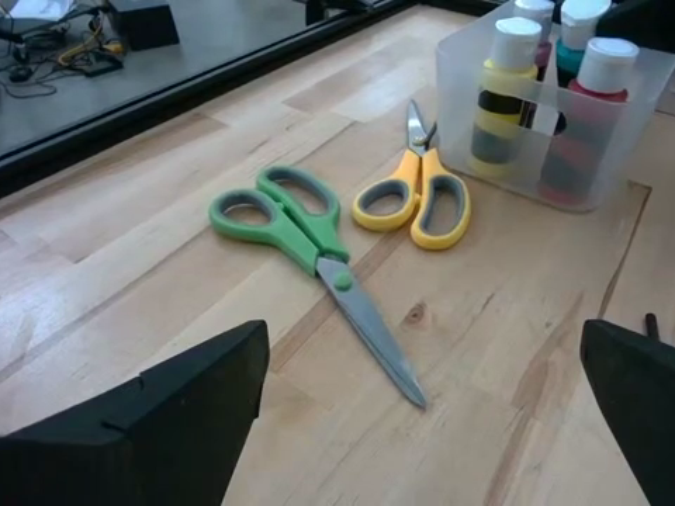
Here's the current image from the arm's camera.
- If the green scissors located at (296, 231) and the yellow-handled scissors located at (421, 166) swapped places, which one would move leftward in the picture, the yellow-handled scissors located at (421, 166) or the green scissors located at (296, 231)? Format: JSON
- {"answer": "the yellow-handled scissors"}
- To widen the gap between the green scissors located at (296, 231) and the yellow-handled scissors located at (421, 166), which way in the picture should the green scissors located at (296, 231) be slid, right or left? Format: JSON
- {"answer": "left"}
